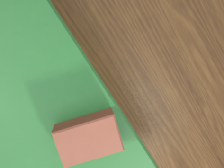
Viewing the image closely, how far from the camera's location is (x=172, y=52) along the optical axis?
0.938 meters

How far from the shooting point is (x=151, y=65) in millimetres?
936

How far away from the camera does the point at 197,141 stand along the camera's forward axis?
102.2cm

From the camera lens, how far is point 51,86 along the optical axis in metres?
0.186

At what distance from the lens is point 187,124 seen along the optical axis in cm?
100.2

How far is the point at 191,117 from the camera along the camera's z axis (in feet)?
3.276

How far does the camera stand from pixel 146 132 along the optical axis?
3.232 feet

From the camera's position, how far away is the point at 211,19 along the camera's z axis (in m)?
0.935

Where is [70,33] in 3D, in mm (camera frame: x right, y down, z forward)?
(-34, -41, 182)

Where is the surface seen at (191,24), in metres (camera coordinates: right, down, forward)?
(0.307, -0.235, 0.927)

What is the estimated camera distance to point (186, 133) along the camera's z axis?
1.009m
